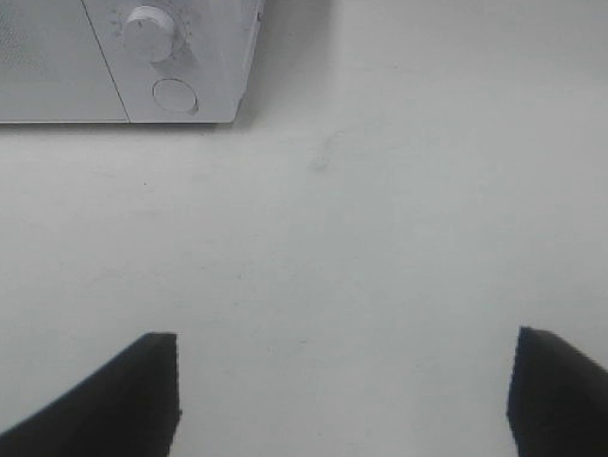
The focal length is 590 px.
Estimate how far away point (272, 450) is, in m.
0.356
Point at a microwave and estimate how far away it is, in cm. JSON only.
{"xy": [75, 38], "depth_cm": 46.4}
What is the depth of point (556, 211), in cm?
47.3
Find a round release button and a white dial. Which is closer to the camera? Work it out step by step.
Round release button: at (173, 96), depth ≈ 50.1 cm
White dial: at (149, 32), depth ≈ 43.7 cm
Depths: 43.7 < 50.1
Closer to the camera: white dial
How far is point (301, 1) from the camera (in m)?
0.681
